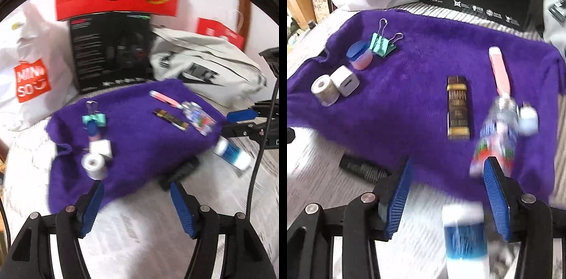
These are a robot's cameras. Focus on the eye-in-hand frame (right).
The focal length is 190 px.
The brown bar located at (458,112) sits 20.8 centimeters from the camera.
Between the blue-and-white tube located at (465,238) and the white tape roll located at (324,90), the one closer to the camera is the blue-and-white tube.
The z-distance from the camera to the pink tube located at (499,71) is 23.5 centimeters.
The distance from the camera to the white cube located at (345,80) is 22.1 centimeters.
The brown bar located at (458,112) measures 2.4 centimeters across.
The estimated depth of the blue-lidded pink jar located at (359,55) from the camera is 23.7 centimeters.
